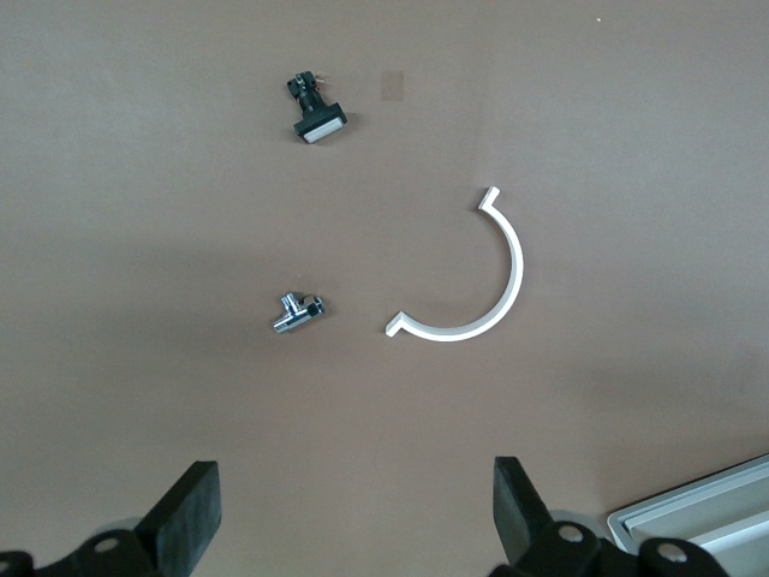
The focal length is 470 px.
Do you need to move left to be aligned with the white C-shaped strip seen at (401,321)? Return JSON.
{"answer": false}
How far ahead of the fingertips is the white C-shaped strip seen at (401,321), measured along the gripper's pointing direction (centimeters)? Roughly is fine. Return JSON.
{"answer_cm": 35}
